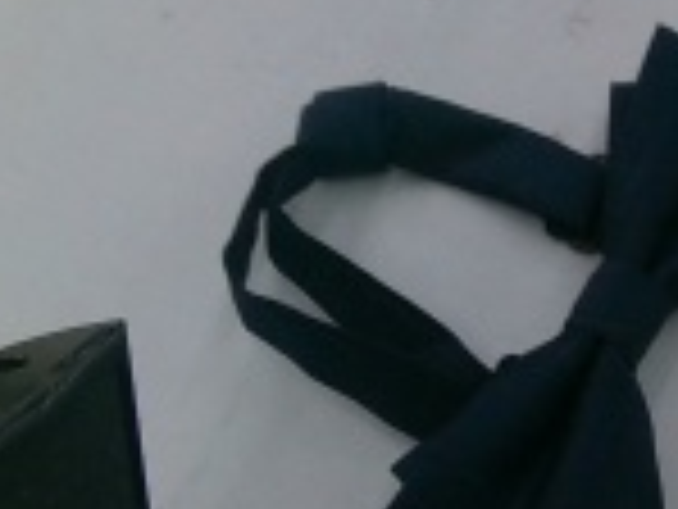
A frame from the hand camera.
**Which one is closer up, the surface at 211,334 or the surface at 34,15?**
The surface at 211,334 is the nearer one.

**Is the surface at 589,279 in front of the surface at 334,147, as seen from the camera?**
Yes

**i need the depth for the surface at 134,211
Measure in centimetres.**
That's 25.2 cm.

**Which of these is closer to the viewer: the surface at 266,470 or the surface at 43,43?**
The surface at 266,470 is the nearer one.

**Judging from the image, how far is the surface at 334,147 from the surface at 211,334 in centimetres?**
Approximately 5.0 cm.

